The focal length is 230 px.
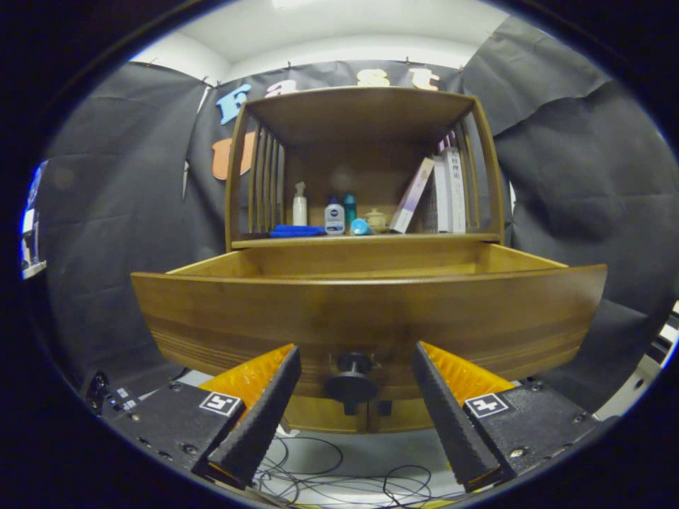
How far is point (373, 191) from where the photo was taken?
72.4 cm

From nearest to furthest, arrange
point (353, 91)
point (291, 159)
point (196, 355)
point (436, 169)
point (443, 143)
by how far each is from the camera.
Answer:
point (196, 355) → point (353, 91) → point (436, 169) → point (443, 143) → point (291, 159)

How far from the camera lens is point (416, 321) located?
145 mm

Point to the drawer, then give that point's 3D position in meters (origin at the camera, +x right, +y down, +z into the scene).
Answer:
(367, 311), at (0.018, 0.044, 0.148)

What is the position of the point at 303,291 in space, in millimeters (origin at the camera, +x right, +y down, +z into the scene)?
(-25, 29, 151)

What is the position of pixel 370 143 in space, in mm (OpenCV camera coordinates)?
(97, -447, 700)

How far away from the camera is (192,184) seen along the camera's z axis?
102.9 centimetres

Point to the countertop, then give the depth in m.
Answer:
(427, 238), 0.384 m

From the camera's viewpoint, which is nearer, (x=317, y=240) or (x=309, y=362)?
(x=309, y=362)

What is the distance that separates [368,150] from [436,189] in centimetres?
31.3

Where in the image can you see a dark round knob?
(351,385)

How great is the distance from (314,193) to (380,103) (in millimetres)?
406

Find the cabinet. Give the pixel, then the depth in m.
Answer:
(364, 141), 0.688 m

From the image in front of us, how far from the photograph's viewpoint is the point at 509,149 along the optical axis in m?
0.748

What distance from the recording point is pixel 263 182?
56.8 cm

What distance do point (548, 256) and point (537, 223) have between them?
0.189 meters

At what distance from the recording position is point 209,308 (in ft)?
0.552

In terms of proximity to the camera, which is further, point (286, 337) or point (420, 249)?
point (420, 249)

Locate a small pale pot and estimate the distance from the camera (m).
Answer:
(375, 219), 0.654 m

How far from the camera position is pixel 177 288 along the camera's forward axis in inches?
6.74

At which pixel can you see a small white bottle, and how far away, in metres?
[334,217], 0.701 metres

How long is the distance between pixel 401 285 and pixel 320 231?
1.682 feet

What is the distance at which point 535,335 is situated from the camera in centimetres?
13.5
